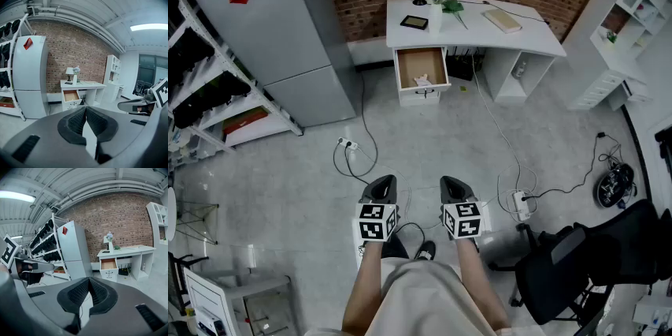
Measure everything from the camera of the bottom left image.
1. How far is the drawer at (108, 264) from me, looking through this camera?
91 cm
2. Checking: how far is the point at (105, 213) from my camera right now?
112 cm
3. Where along the depth axis is the point at (98, 292), counting from the camera?
7 cm
4. Can you tell me whether the point at (85, 286) or the point at (97, 243) is closer to the camera?
The point at (85, 286)
5. I want to know how far the point at (118, 267) is from the camera.
122 cm
6. Identify the one closer to the camera: the point at (96, 229) or the point at (81, 290).
The point at (81, 290)
7. dist the point at (118, 267) to the drawer at (108, 264)?
65 cm
